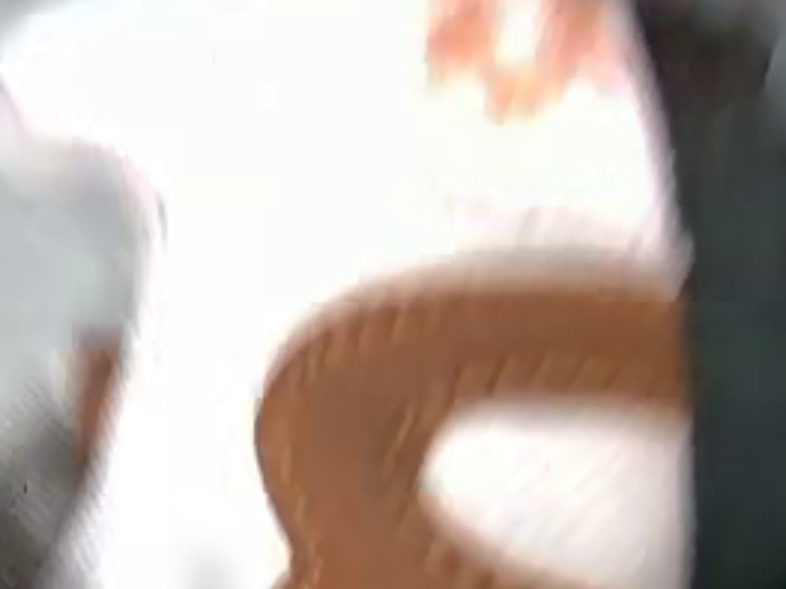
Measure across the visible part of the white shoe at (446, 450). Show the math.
Real span: about 4.4 cm
Edge pixels: (103, 441), (689, 458)
Apparent span = sqrt((689 - 103)^2 + (458 - 441)^2) = 586 px
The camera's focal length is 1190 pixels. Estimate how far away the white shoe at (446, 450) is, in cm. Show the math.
Distance from the camera = focal length * real span / apparent span = 1190 * 4.4 / 586 = 8.9 cm
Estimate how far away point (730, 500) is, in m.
0.085
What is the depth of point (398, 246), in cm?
8.9
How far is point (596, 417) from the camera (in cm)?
8.5
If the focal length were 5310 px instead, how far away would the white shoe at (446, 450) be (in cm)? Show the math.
Distance from the camera = focal length * real span / apparent span = 5310 * 4.4 / 586 = 39.9 cm
